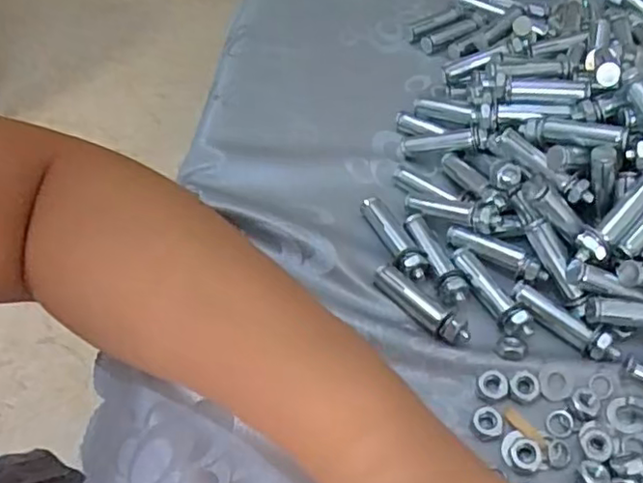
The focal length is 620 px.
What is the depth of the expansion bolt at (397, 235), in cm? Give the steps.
Endpoints: (362, 200), (423, 277)
Actual span ≈ 5.0 cm
Apparent span = sqrt((423 - 362)^2 + (277 - 200)^2) = 98 px
Depth = focal length * actual span / apparent span = 620 * 5.0 / 98 = 31.6 cm
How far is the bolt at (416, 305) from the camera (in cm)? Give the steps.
Endpoints: (374, 272), (467, 341)
Actual span ≈ 5.5 cm
Apparent span = sqrt((467 - 374)^2 + (341 - 272)^2) = 116 px
Depth = focal length * actual span / apparent span = 620 * 5.5 / 116 = 29.4 cm
